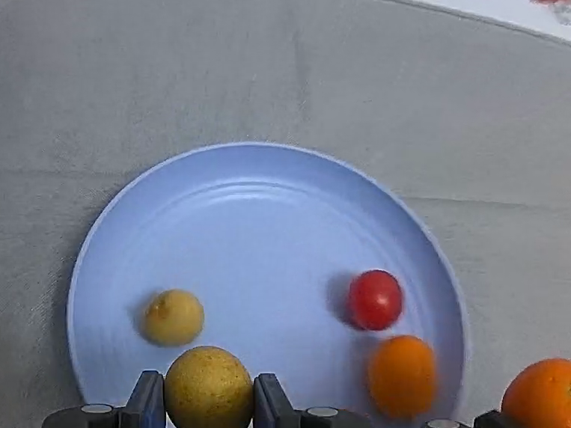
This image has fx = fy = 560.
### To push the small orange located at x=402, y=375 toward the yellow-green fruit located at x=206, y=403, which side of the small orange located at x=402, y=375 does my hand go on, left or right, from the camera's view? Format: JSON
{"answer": "right"}

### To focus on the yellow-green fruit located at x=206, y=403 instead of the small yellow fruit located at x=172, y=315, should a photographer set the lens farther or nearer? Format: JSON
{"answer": "nearer"}

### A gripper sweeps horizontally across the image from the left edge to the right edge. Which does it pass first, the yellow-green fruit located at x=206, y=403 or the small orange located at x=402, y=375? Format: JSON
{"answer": "the yellow-green fruit"}

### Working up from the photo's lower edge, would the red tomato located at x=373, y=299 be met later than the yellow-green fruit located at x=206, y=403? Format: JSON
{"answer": "yes"}

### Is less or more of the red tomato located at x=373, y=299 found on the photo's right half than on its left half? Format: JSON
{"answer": "more"}

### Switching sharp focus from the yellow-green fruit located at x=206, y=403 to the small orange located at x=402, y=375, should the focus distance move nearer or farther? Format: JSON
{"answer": "farther"}

